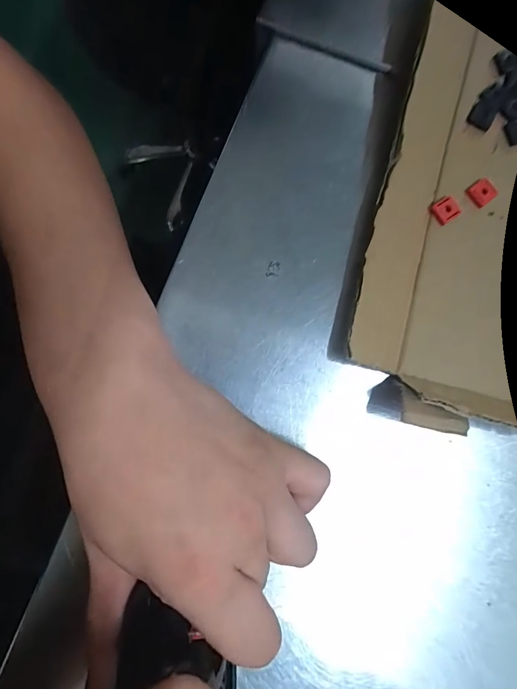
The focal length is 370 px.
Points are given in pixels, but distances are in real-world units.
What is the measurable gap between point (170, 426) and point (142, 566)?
0.05 metres

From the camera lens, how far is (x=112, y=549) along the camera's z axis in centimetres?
14.0

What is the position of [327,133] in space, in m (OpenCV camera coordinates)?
(0.055, -0.166, 0.291)

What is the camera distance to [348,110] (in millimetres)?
270

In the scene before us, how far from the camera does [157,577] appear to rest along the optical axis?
0.13 metres

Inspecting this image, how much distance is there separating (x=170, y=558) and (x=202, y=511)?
0.060ft

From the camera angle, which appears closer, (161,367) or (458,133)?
(161,367)

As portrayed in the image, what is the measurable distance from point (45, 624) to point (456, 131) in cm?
36.6

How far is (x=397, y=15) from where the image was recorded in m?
0.23

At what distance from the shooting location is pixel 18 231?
0.584ft

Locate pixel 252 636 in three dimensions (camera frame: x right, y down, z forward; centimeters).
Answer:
(-0.2, 11.1, 14.0)

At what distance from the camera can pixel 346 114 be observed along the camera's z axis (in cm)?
27.4

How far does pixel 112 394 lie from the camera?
5.81 inches

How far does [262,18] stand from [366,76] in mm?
73

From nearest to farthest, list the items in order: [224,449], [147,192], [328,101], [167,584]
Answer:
[167,584], [224,449], [328,101], [147,192]

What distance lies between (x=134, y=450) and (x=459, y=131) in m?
0.25

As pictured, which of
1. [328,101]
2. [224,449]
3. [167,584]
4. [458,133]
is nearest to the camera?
[167,584]

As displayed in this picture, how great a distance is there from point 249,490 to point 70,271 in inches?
5.09

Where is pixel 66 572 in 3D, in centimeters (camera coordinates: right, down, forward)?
(-10.9, 12.9, 20.9)

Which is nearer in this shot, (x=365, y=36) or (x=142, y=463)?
(x=142, y=463)

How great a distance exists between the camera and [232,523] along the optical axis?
0.461 ft

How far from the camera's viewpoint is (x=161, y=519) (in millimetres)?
133

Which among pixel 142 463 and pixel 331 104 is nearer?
pixel 142 463
